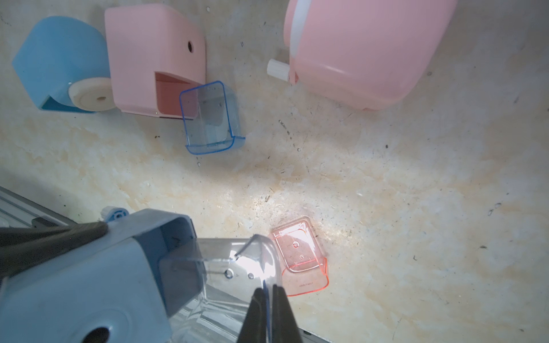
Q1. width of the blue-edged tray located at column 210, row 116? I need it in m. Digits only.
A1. 0.057

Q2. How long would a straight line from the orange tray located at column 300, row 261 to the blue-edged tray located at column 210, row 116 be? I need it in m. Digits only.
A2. 0.179

